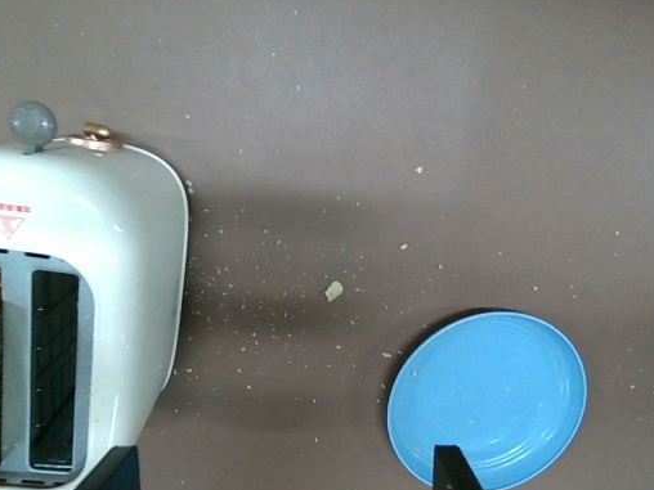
**quick q: the blue plate seen at (x=489, y=398) under 900mm from the cam?**
Yes

**Please tell me the depth of the counter seen at (x=419, y=82) as seen from the camera. Answer in mm. Number only.**
425

**the camera and the spot at (x=10, y=425) less than 100mm apart?**
No

**Order the spot at (x=502, y=444) and the spot at (x=25, y=212) by distance to the camera: which is closest?**
spot at (x=25, y=212)

**Can you tell me whether the spot at (x=276, y=0) or the toaster seen at (x=108, y=263) is closer to the camera?**
toaster seen at (x=108, y=263)

**What's the camera's distance to the spot at (x=538, y=234) in mm? Number only.**
465

**please estimate depth for the spot at (x=117, y=166)
Answer in mm. Number only.**
315

